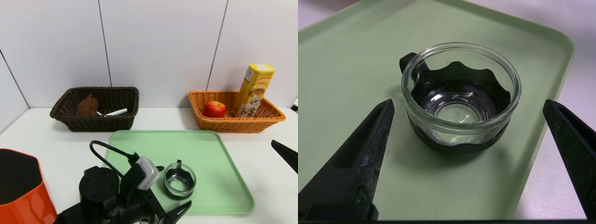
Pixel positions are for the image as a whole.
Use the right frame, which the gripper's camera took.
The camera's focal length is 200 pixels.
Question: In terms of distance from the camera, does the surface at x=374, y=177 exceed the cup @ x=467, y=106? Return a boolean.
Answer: false

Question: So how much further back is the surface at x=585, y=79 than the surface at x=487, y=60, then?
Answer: 5.7 centimetres

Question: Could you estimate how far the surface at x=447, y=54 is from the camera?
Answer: 15.3 centimetres

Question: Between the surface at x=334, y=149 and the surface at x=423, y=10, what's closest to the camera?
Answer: the surface at x=334, y=149

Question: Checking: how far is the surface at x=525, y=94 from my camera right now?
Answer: 19.4 centimetres

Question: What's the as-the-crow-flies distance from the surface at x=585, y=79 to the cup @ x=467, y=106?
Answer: 13.9 centimetres

